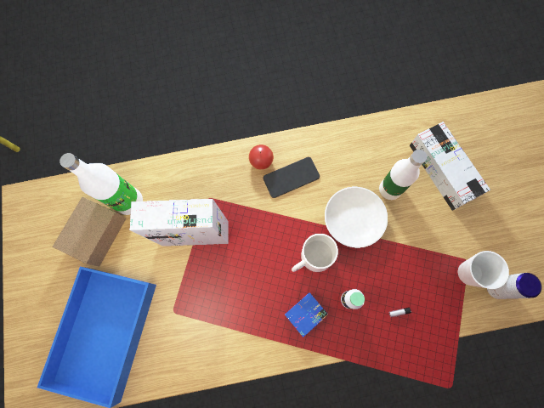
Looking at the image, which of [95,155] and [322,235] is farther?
[95,155]

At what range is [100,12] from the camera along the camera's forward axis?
2.20 m

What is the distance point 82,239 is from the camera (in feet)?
3.11

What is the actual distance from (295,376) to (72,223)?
1163mm

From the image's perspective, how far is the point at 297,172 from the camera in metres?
1.04

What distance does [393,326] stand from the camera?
934mm

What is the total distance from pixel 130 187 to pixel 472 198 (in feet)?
2.75

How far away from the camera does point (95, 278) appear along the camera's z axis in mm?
989

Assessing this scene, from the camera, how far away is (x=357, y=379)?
1663 mm

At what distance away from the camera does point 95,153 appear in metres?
1.98

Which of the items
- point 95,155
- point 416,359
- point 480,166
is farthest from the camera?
point 95,155

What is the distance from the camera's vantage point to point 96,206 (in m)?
0.97

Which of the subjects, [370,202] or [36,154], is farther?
[36,154]

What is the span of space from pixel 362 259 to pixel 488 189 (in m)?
0.35

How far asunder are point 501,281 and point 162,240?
0.78m

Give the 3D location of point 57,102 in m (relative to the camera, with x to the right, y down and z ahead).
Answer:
(-1.143, -0.541, 2.064)

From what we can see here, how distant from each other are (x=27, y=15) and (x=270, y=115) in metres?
1.54

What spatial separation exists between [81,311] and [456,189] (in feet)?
3.19

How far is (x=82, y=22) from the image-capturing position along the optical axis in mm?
2190

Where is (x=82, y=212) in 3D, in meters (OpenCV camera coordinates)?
(-0.470, 0.022, 0.964)

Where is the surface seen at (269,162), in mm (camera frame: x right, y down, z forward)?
(-6, -108, 1011)

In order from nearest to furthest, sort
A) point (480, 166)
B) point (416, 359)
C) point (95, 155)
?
point (416, 359), point (480, 166), point (95, 155)
